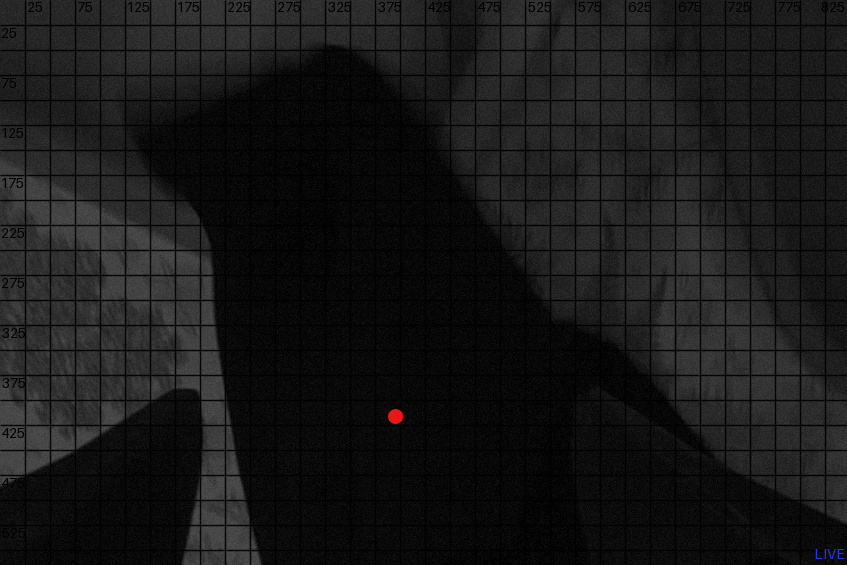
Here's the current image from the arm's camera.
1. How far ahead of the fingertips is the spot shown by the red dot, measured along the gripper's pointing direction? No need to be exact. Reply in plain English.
About 0.05 metres.
